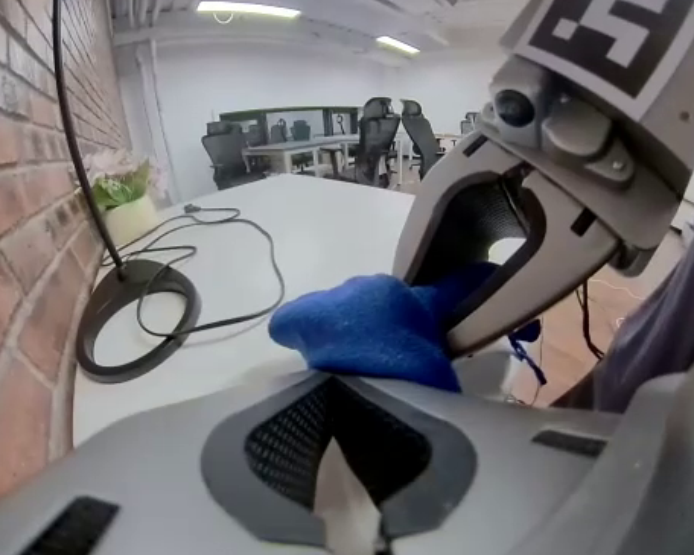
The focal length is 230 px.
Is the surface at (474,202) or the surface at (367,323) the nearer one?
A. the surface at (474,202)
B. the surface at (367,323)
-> B.
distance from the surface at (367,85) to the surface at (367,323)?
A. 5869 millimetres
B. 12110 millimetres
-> A.
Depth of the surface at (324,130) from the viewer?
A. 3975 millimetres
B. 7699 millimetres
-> A.
